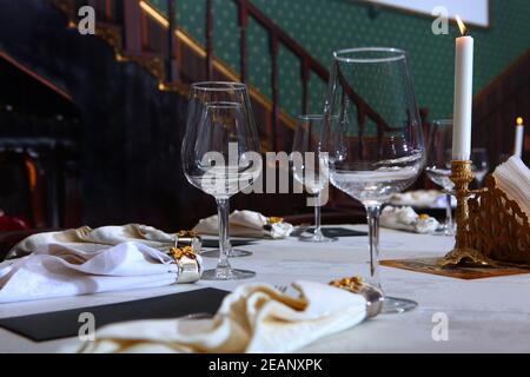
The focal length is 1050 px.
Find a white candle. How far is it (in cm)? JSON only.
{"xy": [463, 96], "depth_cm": 121.0}
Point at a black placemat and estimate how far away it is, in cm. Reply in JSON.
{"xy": [337, 232], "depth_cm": 162.6}
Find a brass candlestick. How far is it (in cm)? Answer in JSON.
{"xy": [463, 219], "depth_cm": 123.5}
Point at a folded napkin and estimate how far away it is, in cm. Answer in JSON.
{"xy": [245, 322], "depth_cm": 82.8}
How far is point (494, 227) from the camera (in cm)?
126.2
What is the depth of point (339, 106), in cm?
98.8
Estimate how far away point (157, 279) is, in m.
1.093
